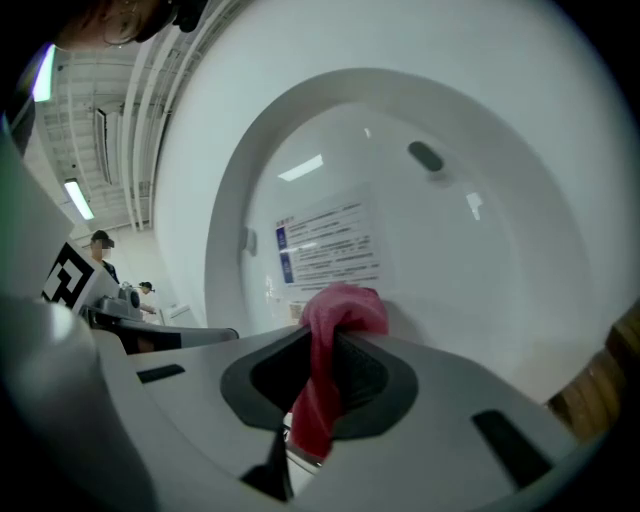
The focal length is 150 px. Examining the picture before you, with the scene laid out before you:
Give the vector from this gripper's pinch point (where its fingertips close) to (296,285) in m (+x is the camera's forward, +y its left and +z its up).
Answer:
(0.090, 0.025, 0.010)

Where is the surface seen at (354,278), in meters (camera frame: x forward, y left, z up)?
(0.157, -0.036, -0.027)

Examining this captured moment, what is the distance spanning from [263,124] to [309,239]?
0.199 meters

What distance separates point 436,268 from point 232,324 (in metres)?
0.314

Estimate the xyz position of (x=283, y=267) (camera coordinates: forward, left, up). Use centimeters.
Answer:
(20.6, 5.2, -2.0)

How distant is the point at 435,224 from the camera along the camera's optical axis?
115mm

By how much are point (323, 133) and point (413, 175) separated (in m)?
0.126

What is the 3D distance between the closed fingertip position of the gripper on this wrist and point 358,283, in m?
0.071

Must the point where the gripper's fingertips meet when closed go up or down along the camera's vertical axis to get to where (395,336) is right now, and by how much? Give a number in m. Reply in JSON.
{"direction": "down", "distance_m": 0.033}

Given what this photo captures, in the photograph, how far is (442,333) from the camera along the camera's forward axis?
112 millimetres

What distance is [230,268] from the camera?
0.243 meters

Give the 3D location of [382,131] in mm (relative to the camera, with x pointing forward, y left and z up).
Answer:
(130, -67, 132)

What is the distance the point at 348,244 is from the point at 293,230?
7.7cm

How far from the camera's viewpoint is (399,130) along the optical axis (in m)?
0.121

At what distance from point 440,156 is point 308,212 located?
154 mm

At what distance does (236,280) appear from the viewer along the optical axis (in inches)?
9.85

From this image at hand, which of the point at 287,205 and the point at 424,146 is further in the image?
the point at 287,205

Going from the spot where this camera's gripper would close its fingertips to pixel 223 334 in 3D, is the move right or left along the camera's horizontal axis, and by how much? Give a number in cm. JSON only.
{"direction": "left", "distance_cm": 8.6}

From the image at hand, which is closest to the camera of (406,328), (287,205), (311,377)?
(311,377)

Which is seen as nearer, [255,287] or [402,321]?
[402,321]

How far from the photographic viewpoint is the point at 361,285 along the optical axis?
6.04 inches

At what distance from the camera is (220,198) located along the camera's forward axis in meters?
0.214

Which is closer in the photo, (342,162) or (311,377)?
(311,377)

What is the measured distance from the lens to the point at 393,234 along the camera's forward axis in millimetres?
135

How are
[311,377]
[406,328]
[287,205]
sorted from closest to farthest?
[311,377]
[406,328]
[287,205]

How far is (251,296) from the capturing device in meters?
0.243

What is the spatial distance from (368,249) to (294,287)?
109 millimetres
